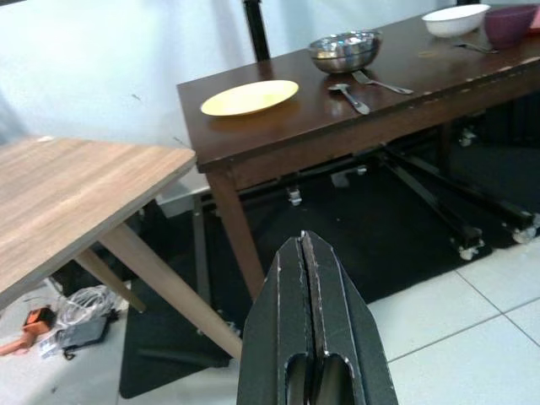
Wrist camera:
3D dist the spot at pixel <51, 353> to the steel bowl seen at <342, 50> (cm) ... 129.8
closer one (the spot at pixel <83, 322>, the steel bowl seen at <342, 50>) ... steel bowl seen at <342, 50>
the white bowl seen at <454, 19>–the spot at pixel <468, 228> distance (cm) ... 59.1
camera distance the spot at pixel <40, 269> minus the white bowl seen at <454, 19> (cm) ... -44.3
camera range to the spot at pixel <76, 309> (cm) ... 127.7
